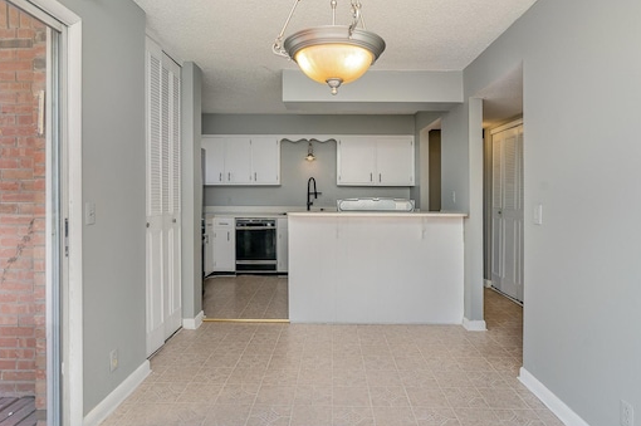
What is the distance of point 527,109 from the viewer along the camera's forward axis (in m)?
2.68

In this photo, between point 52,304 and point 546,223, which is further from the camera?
point 546,223

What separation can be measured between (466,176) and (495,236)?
1.88 m

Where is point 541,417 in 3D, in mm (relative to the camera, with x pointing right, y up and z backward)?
(1204, -1119, -2219)

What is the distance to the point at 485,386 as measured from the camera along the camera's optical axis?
2.61m

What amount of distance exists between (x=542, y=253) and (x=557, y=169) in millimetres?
514

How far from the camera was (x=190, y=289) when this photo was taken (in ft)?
12.5

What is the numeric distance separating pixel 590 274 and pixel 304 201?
197 inches

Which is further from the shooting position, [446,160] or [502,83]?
[446,160]

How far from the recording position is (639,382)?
1677mm

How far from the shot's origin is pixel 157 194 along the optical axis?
324 cm

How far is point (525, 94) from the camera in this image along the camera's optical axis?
2.70 m

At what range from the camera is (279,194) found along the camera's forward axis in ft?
22.2

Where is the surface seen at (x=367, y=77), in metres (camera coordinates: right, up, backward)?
(0.45, 1.29, -4.01)

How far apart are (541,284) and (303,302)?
2.20 m

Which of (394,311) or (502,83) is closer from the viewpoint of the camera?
(502,83)

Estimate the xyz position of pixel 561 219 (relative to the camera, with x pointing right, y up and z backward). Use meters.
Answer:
(1.33, -0.04, -2.27)

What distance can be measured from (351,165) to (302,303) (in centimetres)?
289

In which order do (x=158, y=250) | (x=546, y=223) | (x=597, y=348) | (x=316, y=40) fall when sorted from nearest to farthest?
(x=316, y=40) → (x=597, y=348) → (x=546, y=223) → (x=158, y=250)

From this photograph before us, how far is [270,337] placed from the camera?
359cm

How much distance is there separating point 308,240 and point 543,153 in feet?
7.25

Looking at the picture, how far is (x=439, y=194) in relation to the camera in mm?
6436

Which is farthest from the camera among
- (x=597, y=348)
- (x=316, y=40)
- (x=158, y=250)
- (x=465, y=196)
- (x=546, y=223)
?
(x=465, y=196)
